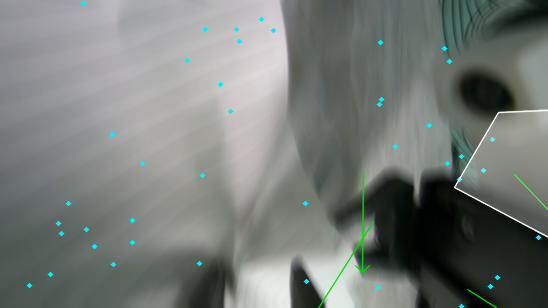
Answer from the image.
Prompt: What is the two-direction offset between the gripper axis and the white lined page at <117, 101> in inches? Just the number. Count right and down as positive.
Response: [-1.7, -2.7]

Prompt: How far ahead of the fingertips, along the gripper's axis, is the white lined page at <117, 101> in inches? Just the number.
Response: 0.2

